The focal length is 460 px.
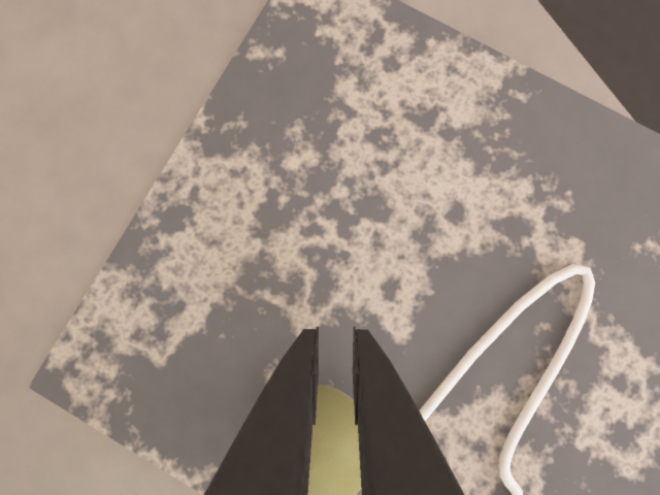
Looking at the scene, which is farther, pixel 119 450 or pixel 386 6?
pixel 386 6

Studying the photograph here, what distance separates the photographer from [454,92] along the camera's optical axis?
32.0cm

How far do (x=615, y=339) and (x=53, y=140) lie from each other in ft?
1.306

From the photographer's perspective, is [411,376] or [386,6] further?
[386,6]

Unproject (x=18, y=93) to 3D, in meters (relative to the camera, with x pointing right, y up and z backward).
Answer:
(-0.218, 0.108, -0.325)

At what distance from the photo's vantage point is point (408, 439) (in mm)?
101

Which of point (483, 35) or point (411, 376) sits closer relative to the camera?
point (411, 376)

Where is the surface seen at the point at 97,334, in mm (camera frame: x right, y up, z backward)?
(-152, -57, -303)

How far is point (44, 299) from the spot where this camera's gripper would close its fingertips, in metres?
0.246

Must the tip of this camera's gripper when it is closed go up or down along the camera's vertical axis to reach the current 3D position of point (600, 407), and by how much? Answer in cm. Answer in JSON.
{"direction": "down", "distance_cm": 6.8}

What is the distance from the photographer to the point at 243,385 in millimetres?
299

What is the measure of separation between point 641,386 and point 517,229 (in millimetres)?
125

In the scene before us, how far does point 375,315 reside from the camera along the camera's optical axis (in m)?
0.303

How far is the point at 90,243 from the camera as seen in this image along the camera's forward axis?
1.023ft

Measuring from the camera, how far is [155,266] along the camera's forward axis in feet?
1.011

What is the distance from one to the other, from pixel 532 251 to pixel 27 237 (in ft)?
1.108

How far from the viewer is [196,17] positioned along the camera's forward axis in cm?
33.0

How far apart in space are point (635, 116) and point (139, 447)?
143.7cm

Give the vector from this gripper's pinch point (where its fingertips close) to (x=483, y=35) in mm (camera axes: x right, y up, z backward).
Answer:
(105, 182, -173)

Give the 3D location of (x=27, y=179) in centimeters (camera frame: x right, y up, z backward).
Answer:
(-20.7, 4.6, -31.8)

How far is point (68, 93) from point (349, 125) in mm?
197

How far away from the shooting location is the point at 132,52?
0.327m

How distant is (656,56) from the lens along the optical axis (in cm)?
127.8

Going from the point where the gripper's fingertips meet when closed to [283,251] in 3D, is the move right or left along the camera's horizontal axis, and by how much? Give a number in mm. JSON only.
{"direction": "left", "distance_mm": 33}

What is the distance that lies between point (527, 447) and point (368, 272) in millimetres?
147
